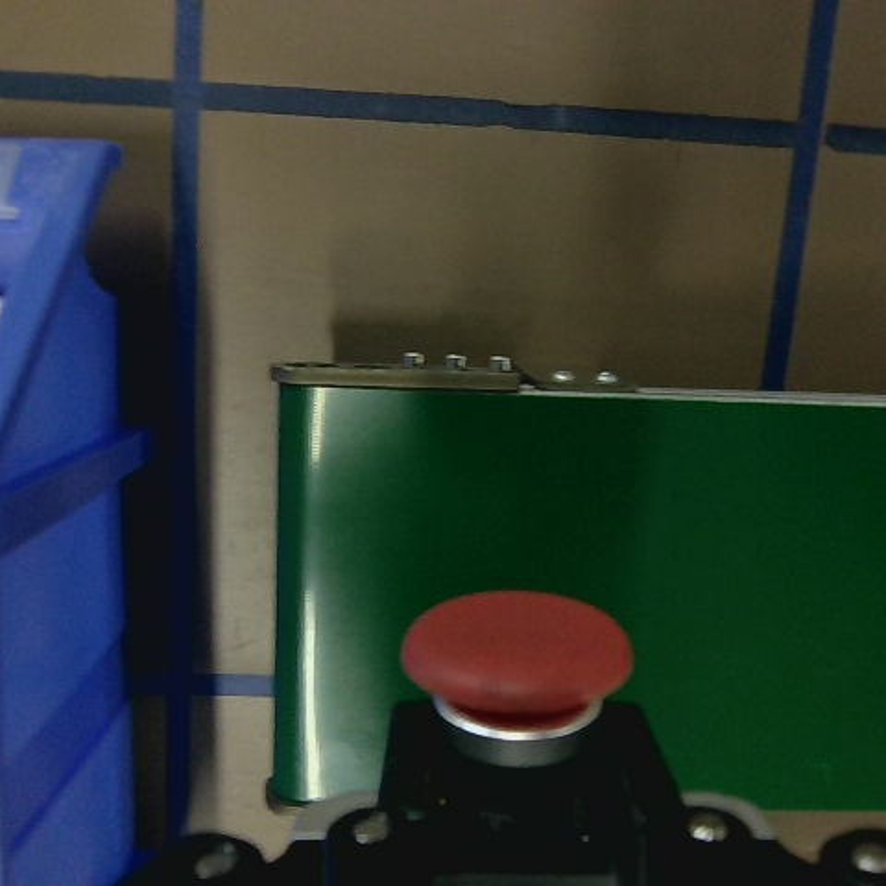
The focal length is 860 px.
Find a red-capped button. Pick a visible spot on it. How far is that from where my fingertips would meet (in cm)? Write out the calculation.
Where the fingertips would meet: pixel (529, 753), depth ~ 16.0 cm
Red-capped button: pixel (514, 656), depth ~ 15.2 cm
Ahead = object depth - fingertip depth = 15.2 - 16.0 = -0.8 cm
Right of the fingertips ~ -0.3 cm
Down from the fingertips ~ -2.0 cm
Straight-line distance = sqrt(ahead**2 + right**2 + down**2) = sqrt((-0.8)**2 + (-0.3)**2 + (-2.0)**2) = 2.2 cm
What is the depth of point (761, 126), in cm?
33.1
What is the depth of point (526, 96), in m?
0.326
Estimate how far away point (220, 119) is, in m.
0.324
